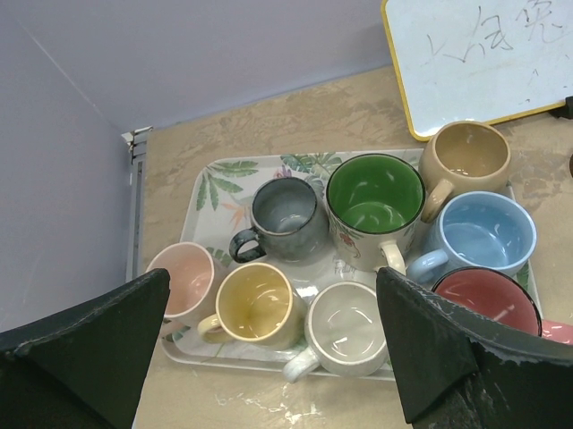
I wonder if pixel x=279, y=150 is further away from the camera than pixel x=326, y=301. Yes
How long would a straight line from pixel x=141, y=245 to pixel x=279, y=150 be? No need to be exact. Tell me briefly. Pixel x=279, y=150 lies at a distance from pixel x=141, y=245 of about 27 cm.
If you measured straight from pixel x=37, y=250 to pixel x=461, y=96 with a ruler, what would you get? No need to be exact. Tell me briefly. Taking depth into account, pixel x=37, y=250 and pixel x=461, y=96 are 58 cm apart.
